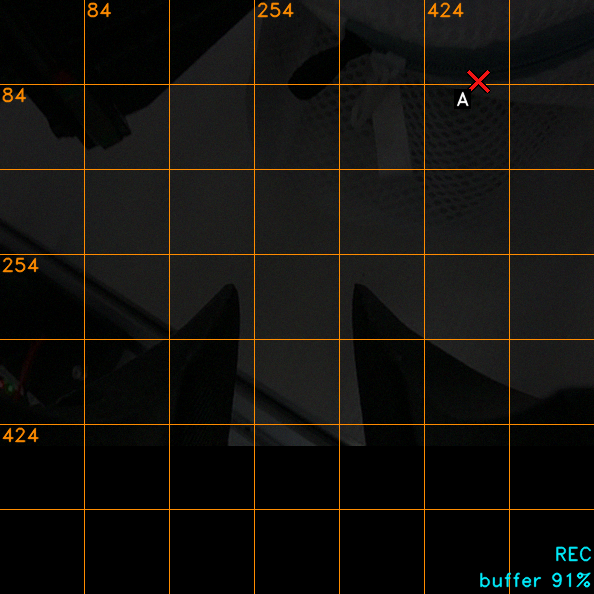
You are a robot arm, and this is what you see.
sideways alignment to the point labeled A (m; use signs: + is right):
0.05
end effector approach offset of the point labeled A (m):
0.04
